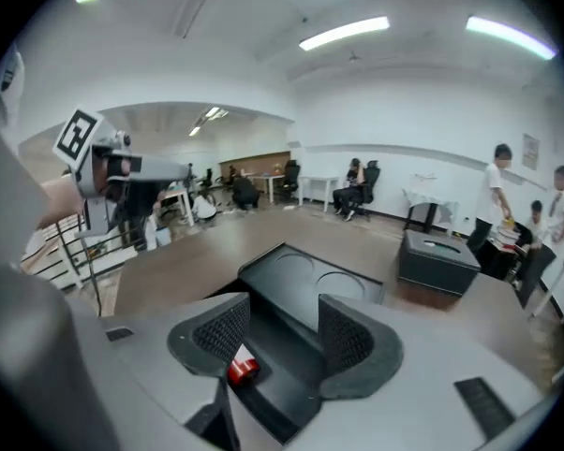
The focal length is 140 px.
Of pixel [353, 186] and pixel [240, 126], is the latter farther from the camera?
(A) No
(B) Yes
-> (B) Yes
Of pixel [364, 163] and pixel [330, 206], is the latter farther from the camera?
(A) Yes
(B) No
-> (A) Yes
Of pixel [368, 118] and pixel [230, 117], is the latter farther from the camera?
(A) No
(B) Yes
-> (B) Yes
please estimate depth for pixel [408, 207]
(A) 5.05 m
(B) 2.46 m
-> (B) 2.46 m
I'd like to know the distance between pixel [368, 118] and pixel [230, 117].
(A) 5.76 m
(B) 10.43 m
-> (A) 5.76 m
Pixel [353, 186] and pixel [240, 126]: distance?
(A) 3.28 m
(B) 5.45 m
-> (B) 5.45 m
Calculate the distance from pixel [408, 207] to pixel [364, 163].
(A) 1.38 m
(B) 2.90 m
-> (A) 1.38 m
